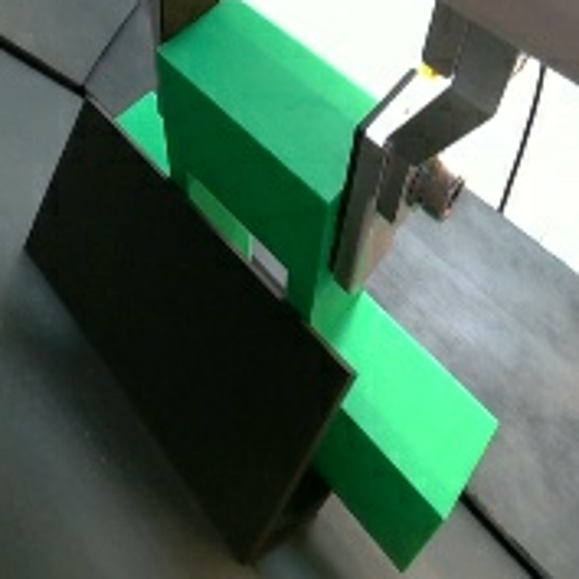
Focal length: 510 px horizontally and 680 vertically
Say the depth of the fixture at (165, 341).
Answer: 15.2 centimetres
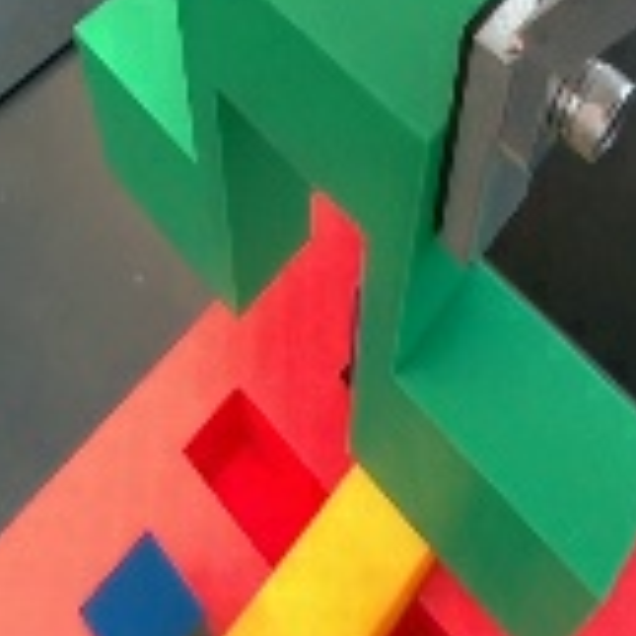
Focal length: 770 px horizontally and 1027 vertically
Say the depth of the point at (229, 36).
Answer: 14.3 centimetres
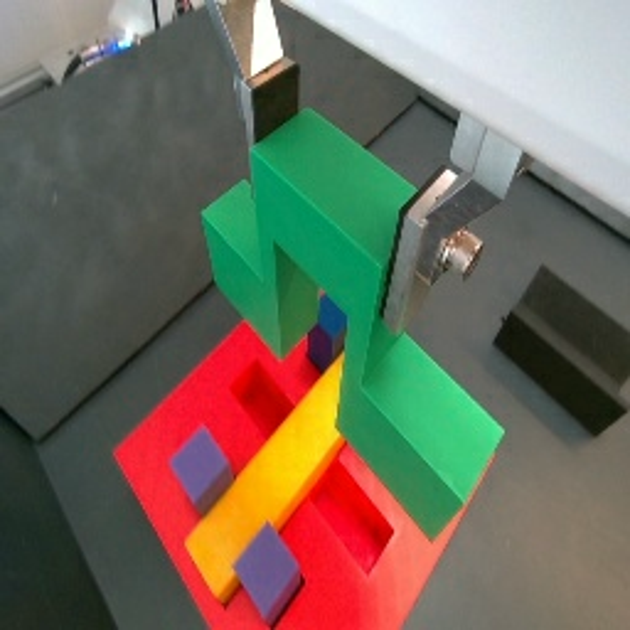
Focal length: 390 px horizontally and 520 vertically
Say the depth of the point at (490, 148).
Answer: 8.9 centimetres
